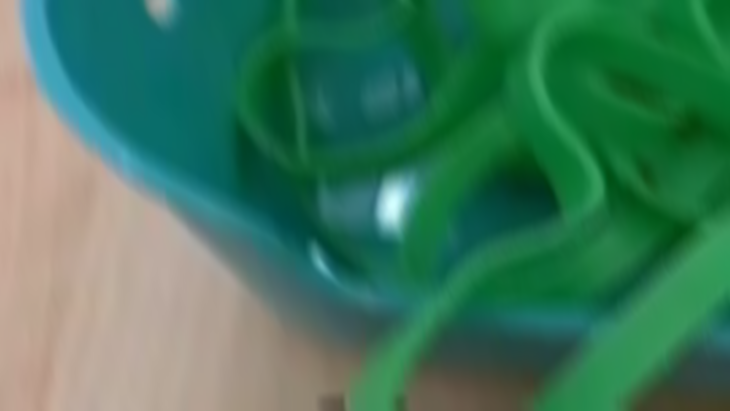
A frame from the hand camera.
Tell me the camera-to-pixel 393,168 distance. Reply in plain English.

The z-distance from the camera to pixel 393,168 is 0.121 m.

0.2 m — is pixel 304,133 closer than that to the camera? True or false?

true

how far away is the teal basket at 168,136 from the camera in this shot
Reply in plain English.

In this image, the depth of the teal basket at 168,136 is roughly 0.105 m.

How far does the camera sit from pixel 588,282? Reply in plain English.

In camera coordinates, pixel 588,282 has a depth of 0.100 m.

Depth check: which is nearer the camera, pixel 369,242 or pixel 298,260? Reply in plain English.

Of pixel 369,242 and pixel 298,260, the camera is closer to pixel 298,260.

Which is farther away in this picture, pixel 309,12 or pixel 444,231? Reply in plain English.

Comparing pixel 444,231 and pixel 309,12, the more distant object is pixel 309,12.

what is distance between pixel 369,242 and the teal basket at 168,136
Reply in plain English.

The estimated distance from the teal basket at 168,136 to pixel 369,242 is 0.033 m.

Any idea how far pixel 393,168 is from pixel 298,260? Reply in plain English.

The segment joining pixel 393,168 and pixel 298,260 has a length of 0.039 m.

